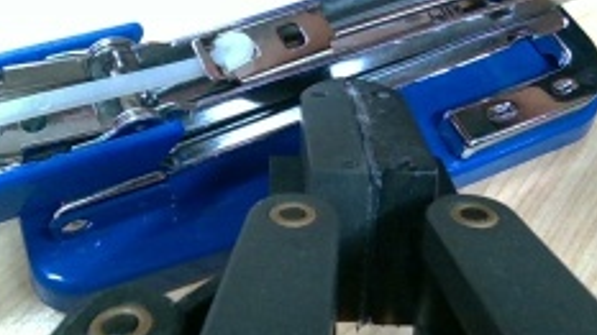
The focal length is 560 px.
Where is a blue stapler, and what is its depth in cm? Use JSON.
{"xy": [106, 134], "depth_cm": 8.9}
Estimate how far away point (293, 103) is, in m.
0.10
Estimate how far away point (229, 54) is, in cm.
9.8
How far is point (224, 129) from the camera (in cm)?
10.3
